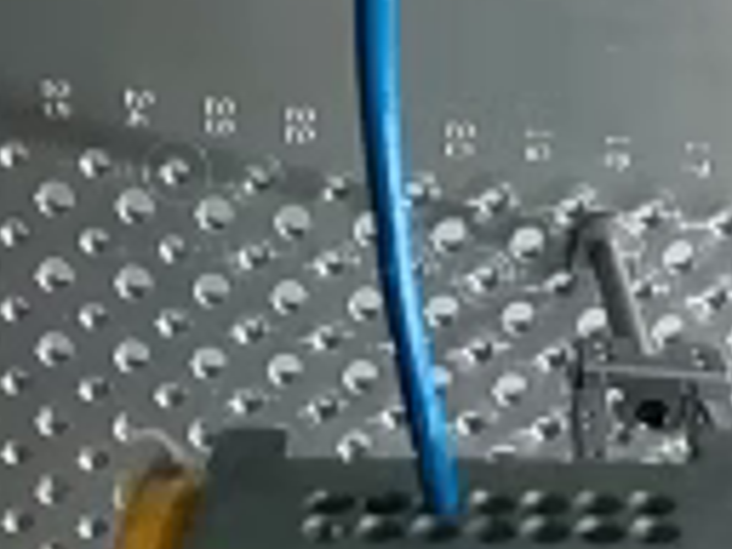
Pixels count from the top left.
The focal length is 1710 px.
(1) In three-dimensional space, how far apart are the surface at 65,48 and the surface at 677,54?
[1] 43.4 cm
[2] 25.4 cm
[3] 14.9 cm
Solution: 3
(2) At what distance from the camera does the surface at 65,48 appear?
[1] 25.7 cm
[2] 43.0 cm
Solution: 2
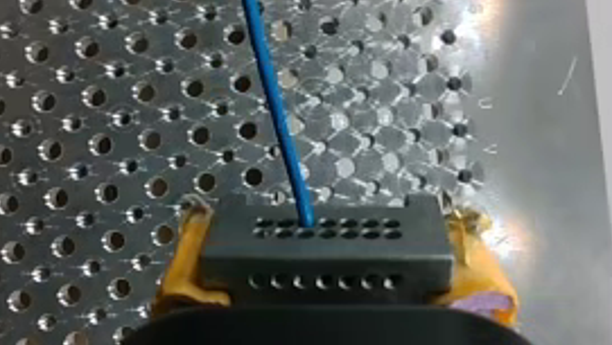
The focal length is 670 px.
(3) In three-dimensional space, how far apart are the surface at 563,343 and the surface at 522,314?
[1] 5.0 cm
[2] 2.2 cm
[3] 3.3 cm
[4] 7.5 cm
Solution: 2
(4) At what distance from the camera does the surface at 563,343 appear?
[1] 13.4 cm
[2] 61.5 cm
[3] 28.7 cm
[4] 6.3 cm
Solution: 3
